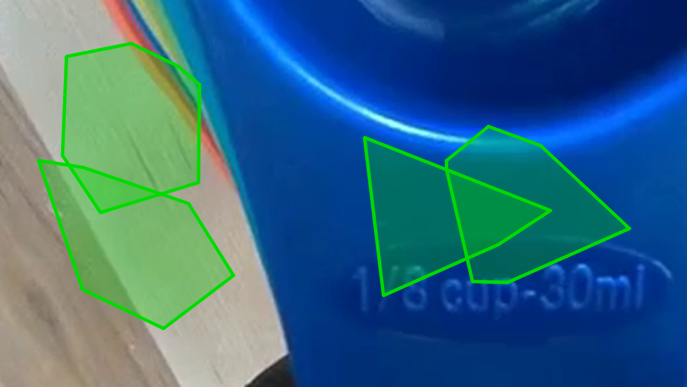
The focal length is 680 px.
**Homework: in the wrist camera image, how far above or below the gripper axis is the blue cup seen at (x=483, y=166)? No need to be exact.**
Up by 4 centimeters.

